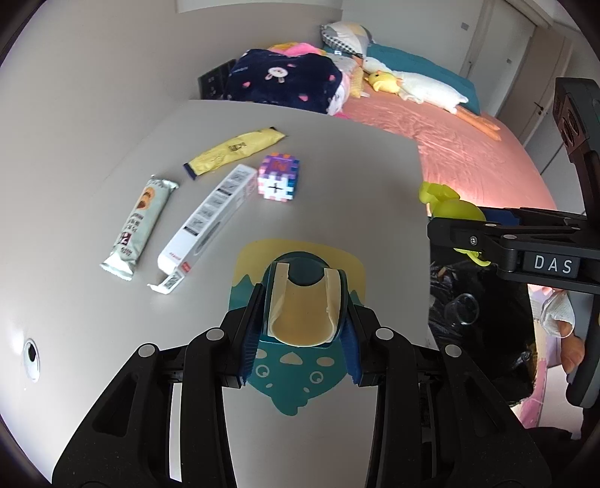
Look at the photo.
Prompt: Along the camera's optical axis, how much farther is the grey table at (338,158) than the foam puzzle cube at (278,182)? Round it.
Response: 0.07 m.

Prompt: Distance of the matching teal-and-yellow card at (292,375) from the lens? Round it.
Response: 0.12 m.

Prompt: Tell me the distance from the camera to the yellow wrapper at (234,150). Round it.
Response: 0.29 m.

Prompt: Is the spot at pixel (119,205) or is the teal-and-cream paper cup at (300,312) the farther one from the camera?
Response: The spot at pixel (119,205).

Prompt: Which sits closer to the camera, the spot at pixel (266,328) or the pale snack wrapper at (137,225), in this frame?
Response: The spot at pixel (266,328).

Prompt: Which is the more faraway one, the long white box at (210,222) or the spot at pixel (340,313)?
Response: The long white box at (210,222).

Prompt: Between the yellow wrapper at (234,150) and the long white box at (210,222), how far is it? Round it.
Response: 0.13 m.

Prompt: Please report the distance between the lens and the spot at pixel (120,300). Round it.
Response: 0.19 m.

